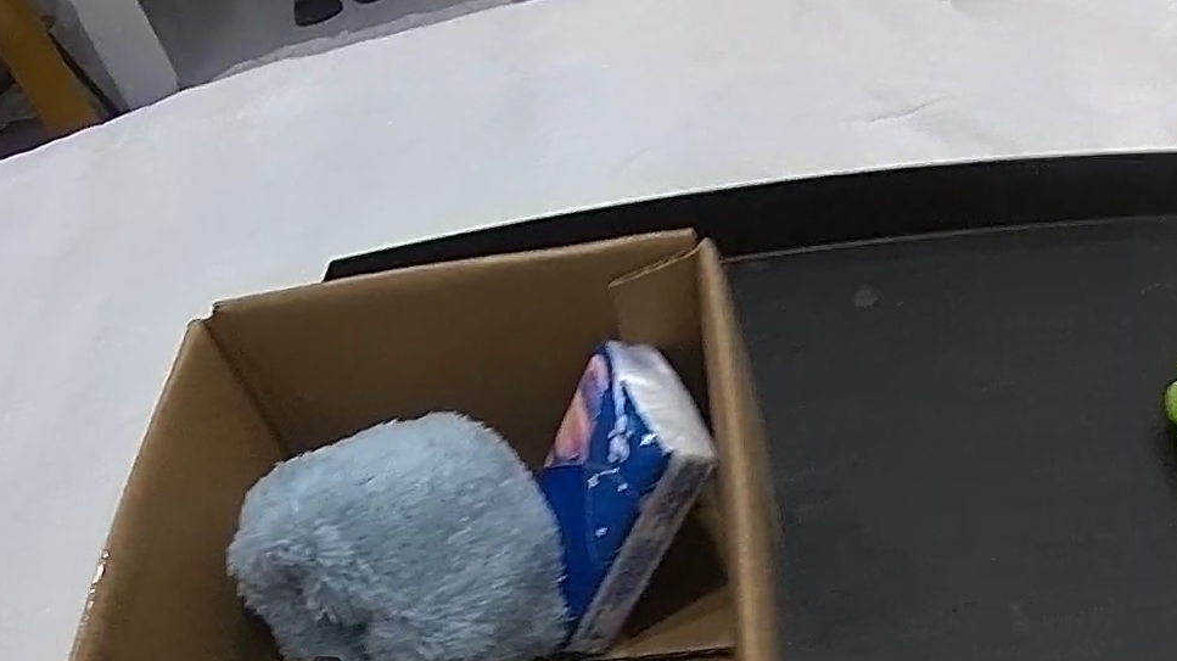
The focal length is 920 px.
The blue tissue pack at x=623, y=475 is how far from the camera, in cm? 21.9 cm from the camera.
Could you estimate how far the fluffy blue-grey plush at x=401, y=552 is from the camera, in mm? Somewhere near 208 mm.
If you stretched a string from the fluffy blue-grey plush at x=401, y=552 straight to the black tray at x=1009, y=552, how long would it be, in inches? roughly 7.2 in
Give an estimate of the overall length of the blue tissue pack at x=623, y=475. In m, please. Looks like 0.068 m.
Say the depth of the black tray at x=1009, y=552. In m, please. About 0.245 m.
